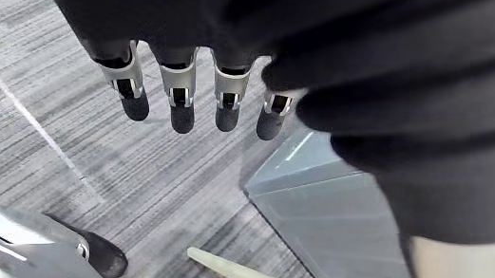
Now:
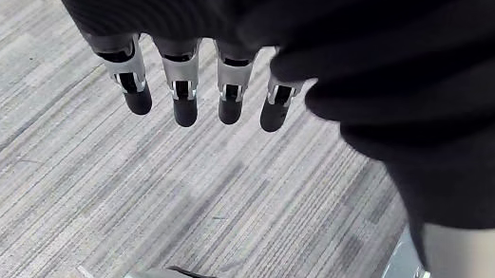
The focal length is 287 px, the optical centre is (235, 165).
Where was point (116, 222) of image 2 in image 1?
[42, 52]
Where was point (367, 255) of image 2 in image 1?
[263, 146]
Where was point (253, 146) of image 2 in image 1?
hidden
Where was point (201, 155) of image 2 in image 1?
hidden
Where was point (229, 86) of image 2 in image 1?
on the gripper
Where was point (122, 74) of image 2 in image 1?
on the gripper
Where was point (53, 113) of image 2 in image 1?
out of view
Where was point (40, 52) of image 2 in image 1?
out of view
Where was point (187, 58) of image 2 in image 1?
on the gripper
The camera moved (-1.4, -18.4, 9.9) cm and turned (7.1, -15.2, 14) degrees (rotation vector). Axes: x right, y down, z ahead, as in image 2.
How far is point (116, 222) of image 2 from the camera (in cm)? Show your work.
Match in image 1: (42, 52)
Lens distortion: small
Without the rotation = (42, 52) rotated by (-7.1, 15.2, -14) degrees = (127, 136)
Shift in y = 136 - 222 = -86 px
Pixels from centre = 136 - 165 = -29 px
Depth = (focal length * move down - pixels from centre * move ahead) / shift = (287 * (-18.4) - (-29) * 9.9) / (-86) = (-5280.8 - (-287.1)) / (-86) = -4993.7 / (-86) = 58.1 cm
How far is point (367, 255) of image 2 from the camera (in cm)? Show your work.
Match in image 1: (263, 146)
Lens distortion: small
Without the rotation = (263, 146) rotated by (-7.1, 15.2, -14) degrees = (342, 165)
Shift in y = 165 - 255 = -90 px
Pixels from centre = 165 - 165 = 0 px
Depth = (focal length * move down - pixels from centre * move ahead) / shift = (287 * (-18.4) - 0 * 9.9) / (-90) = (-5280.8 - 0) / (-90) = -5280.8 / (-90) = 58.7 cm
